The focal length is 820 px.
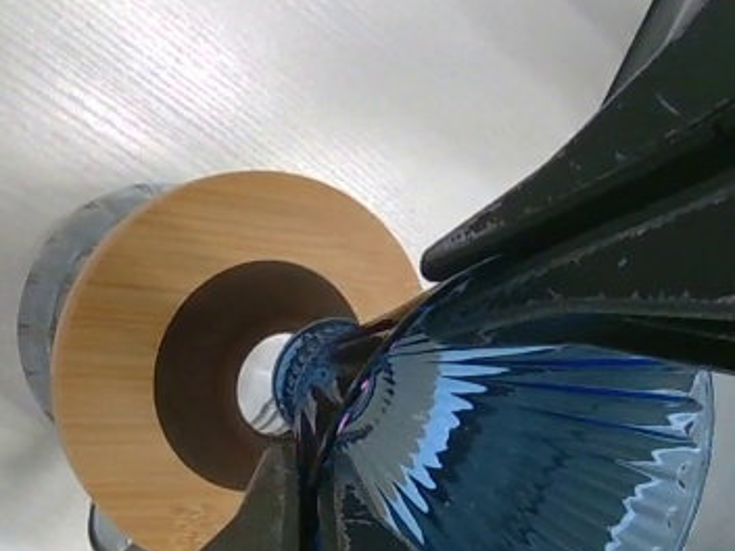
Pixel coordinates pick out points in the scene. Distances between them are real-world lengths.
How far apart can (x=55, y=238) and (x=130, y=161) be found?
44mm

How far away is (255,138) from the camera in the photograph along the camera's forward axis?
34.5cm

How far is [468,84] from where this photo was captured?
402mm

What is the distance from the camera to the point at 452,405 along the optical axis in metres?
0.183

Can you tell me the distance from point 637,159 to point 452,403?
87 millimetres

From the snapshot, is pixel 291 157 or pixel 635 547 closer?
pixel 635 547

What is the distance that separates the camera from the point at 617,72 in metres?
0.453

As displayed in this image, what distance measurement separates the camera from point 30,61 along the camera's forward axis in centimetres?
29.7

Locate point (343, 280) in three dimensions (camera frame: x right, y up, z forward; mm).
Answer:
(-8, -2, 250)

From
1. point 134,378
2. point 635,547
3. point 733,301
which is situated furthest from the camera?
point 134,378

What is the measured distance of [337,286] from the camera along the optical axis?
249 mm

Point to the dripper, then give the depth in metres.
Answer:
[548,470], 0.178 metres

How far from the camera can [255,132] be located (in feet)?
1.132

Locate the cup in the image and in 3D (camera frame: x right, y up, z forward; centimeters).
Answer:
(143, 330), at (-6.1, -1.5, 21.8)

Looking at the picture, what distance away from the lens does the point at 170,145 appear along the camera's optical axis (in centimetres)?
32.6

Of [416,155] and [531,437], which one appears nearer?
[531,437]

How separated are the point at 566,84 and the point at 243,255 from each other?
0.261 meters

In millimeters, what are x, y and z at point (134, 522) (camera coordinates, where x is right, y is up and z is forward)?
(-65, -69, 219)

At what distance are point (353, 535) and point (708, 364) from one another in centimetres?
7.1
